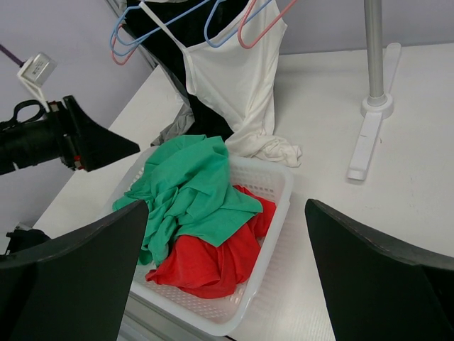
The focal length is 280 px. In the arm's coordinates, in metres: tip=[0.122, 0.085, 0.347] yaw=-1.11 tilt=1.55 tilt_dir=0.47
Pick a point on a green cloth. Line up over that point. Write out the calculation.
Green cloth: pixel (185, 187)
Going straight down, the gripper lands at: (311, 320)
Offset right in the picture ≈ -0.146 m
Offset up in the picture ≈ 0.175 m
Picture right, in the arm's axes = (cos(yaw), sin(yaw)) = (cos(-1.11), sin(-1.11)) = (0.445, -0.896)
Picture up, in the arm's axes = (-sin(yaw), cos(yaw)) = (0.896, 0.445)
Move = offset right · picture right + offset up · picture up = -0.146 · (0.445, -0.896) + 0.175 · (0.896, 0.445) = (0.092, 0.209) m
Goal = tip + move = (0.122, 0.085) + (0.092, 0.209) = (0.214, 0.294) m
Distance to move = √(0.092² + 0.209²) = 0.228 m
Lined up to begin with (within 0.02 m)? 0.228 ≥ 0.02, so no
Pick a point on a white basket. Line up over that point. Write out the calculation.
White basket: pixel (268, 180)
Going straight down, the gripper lands at: (311, 320)
Offset right in the picture ≈ -0.026 m
Offset up in the picture ≈ 0.207 m
Picture right, in the arm's axes = (cos(yaw), sin(yaw)) = (cos(-1.11), sin(-1.11)) = (0.445, -0.896)
Picture up, in the arm's axes = (-sin(yaw), cos(yaw)) = (0.896, 0.445)
Move = offset right · picture right + offset up · picture up = -0.026 · (0.445, -0.896) + 0.207 · (0.896, 0.445) = (0.174, 0.115) m
Goal = tip + move = (0.122, 0.085) + (0.174, 0.115) = (0.296, 0.200) m
Distance to move = √(0.174² + 0.115²) = 0.209 m
Lined up to begin with (within 0.02 m)? 0.209 ≥ 0.02, so no
